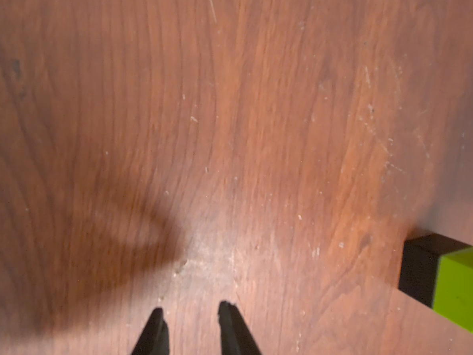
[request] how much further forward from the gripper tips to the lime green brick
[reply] In the pointing direction, the distance still to close between the jaws and the lime green brick is 3.5 centimetres.
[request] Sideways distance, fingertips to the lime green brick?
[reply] The arm's lateral step to align the jaws with the lime green brick is 14.1 centimetres to the right.
